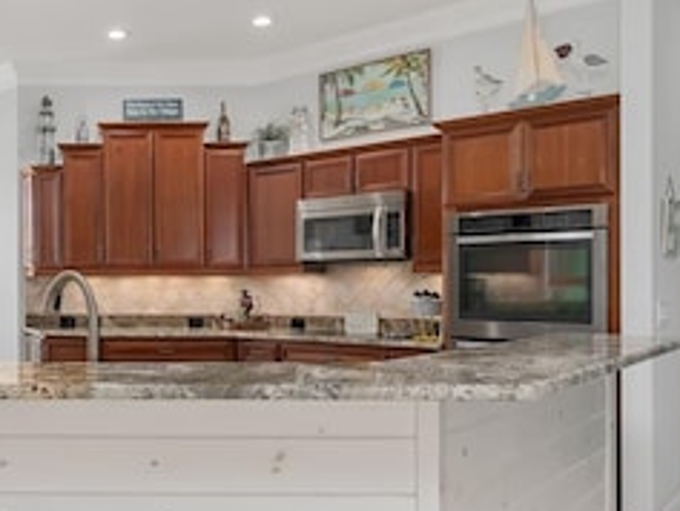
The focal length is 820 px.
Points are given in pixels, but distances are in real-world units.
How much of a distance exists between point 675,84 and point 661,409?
1.64m

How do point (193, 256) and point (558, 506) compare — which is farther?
point (193, 256)

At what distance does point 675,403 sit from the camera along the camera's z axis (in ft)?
15.3

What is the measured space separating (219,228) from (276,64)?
1312 mm

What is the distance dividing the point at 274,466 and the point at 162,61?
5.03 meters

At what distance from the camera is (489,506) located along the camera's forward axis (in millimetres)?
2131

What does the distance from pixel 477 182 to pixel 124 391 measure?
3638mm

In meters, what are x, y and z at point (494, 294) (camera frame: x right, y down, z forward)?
(0.75, 0.21, 4.75)

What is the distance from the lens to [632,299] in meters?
4.26

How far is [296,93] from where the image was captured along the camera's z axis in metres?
6.25

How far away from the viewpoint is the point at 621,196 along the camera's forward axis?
4348 mm

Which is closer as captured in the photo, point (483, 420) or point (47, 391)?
point (47, 391)

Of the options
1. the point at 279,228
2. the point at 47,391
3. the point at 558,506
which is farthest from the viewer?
the point at 279,228

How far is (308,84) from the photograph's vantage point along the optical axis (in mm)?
6194

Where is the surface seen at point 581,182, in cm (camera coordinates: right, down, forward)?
(109, -34, 448)

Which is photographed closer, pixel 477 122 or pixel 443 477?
pixel 443 477

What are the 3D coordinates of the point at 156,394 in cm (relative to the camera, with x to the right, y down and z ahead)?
(-33, 25, 144)

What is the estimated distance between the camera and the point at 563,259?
4514mm

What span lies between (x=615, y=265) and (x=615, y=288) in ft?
0.35

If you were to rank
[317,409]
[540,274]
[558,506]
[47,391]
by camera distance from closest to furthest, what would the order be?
[47,391], [317,409], [558,506], [540,274]

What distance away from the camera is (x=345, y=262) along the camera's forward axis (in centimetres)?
572

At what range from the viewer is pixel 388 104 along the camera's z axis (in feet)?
19.1

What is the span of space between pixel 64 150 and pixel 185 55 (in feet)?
3.75
